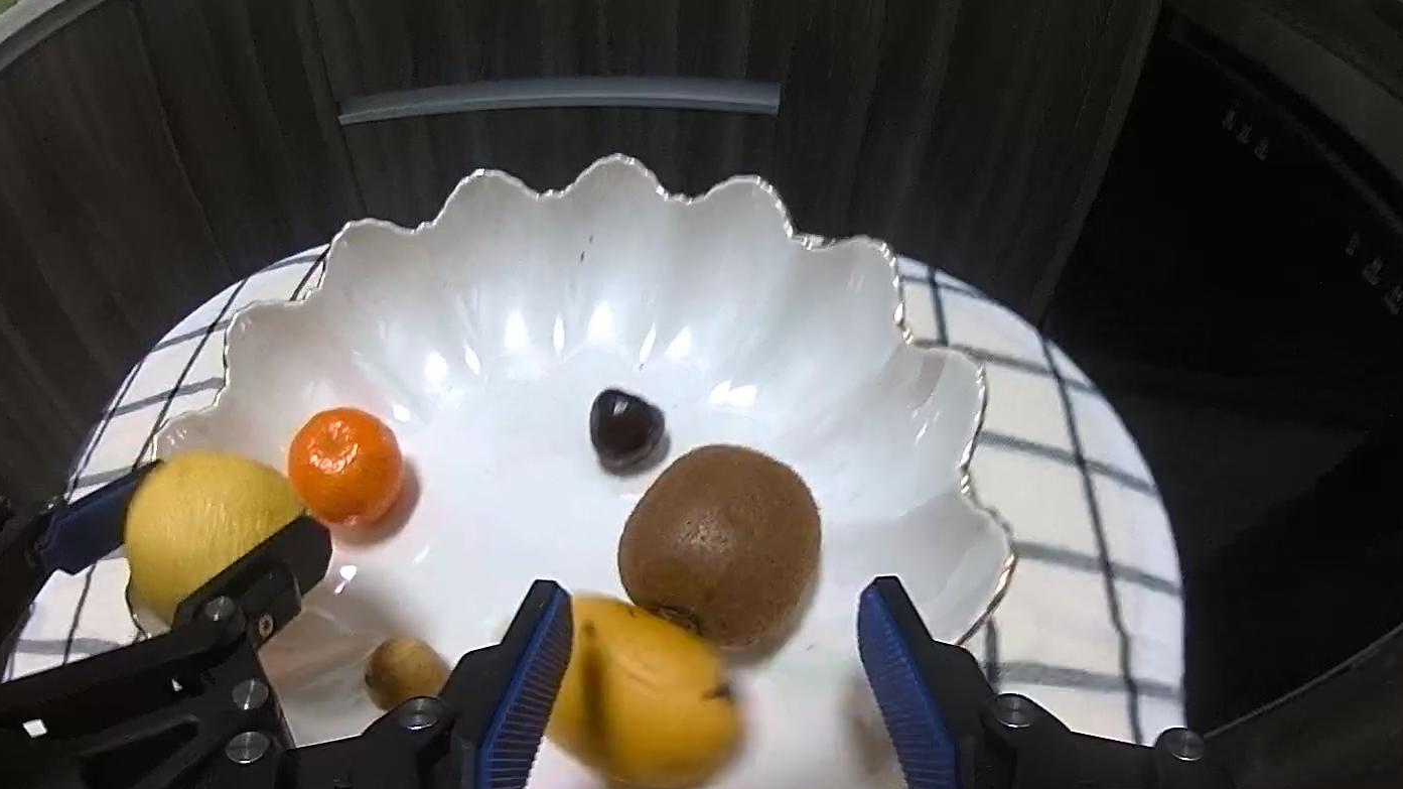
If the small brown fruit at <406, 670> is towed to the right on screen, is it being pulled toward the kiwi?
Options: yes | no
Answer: yes
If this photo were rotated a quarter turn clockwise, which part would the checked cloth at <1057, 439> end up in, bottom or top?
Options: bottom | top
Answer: bottom
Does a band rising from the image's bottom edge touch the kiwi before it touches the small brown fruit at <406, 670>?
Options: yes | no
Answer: no
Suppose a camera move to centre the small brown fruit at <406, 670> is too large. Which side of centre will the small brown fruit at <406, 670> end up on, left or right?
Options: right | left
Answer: right
